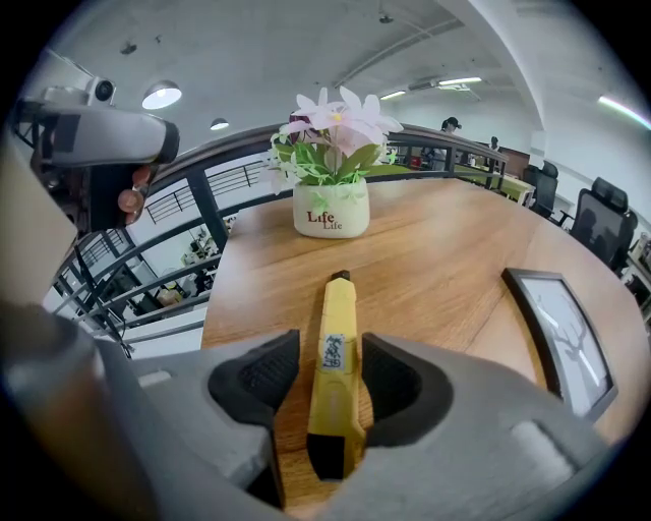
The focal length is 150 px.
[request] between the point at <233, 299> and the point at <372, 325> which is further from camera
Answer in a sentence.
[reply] In this photo, of the point at <233, 299> and the point at <372, 325>, the more distant one is the point at <233, 299>.
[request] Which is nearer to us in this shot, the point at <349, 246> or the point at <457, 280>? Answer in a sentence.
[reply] For the point at <349, 246> versus the point at <457, 280>, closer to the camera is the point at <457, 280>.
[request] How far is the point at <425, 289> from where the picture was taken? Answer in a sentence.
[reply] The point at <425, 289> is at a depth of 148 mm.
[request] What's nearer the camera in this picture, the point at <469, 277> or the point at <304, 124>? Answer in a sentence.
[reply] Of the point at <304, 124> and the point at <469, 277>, the one nearer the lens is the point at <304, 124>.
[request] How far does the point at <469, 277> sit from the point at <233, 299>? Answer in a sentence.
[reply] In the real scene, the point at <233, 299> and the point at <469, 277> are separated by 286 mm, point to point.
